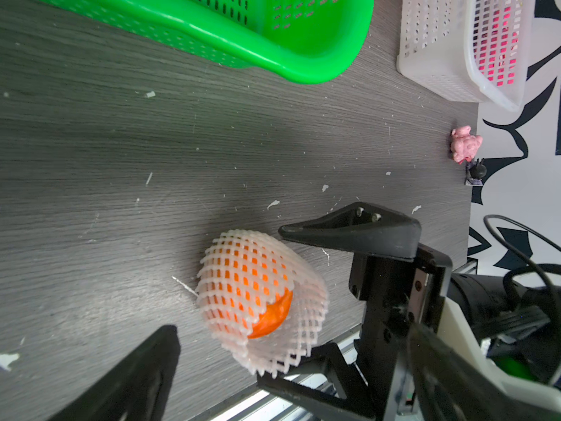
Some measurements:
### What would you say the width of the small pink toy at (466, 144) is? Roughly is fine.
Roughly 64 mm

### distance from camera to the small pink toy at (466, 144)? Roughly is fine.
Roughly 464 mm

